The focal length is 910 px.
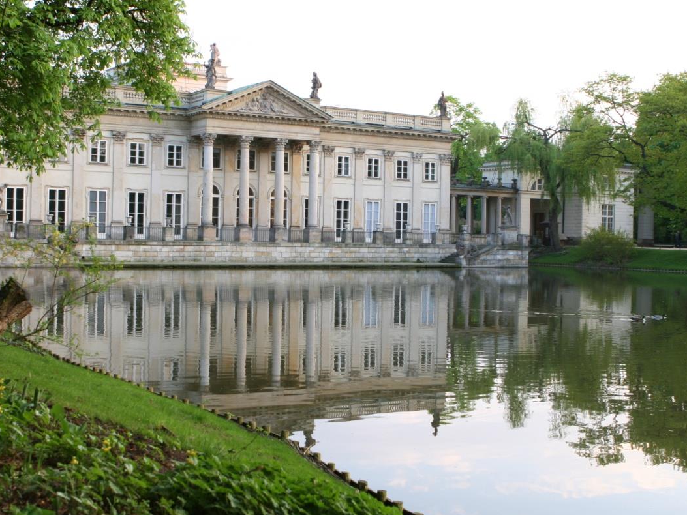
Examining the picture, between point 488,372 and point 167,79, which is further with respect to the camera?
point 167,79

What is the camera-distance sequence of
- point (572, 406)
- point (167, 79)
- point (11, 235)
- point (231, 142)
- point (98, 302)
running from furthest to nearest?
1. point (231, 142)
2. point (11, 235)
3. point (98, 302)
4. point (167, 79)
5. point (572, 406)

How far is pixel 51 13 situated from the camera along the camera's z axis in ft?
55.7

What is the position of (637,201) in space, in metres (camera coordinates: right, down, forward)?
(19.10, -3.63, 59.73)

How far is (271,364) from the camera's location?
15.2 m

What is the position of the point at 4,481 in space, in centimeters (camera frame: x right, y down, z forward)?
(-194, 128, 518)

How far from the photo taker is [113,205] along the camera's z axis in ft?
170

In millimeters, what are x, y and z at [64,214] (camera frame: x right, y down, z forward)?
(-15405, -2363, 50144)

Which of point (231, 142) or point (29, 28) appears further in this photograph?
point (231, 142)

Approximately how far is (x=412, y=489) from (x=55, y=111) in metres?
11.5

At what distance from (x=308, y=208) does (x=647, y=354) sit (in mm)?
40540

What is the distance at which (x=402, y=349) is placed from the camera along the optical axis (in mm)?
18034

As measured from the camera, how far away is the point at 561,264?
66003mm

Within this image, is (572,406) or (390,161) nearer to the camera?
(572,406)

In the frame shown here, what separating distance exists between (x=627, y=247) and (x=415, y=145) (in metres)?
15.8

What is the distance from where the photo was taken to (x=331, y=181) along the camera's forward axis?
59.4 meters

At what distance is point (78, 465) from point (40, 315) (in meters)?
15.0

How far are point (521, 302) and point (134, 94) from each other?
29.8m

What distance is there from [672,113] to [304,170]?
23173 mm

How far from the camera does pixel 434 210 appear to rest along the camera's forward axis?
208ft

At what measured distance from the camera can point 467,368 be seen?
15783 millimetres

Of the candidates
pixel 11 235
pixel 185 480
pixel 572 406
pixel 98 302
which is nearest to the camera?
pixel 185 480

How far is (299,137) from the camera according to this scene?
182 ft
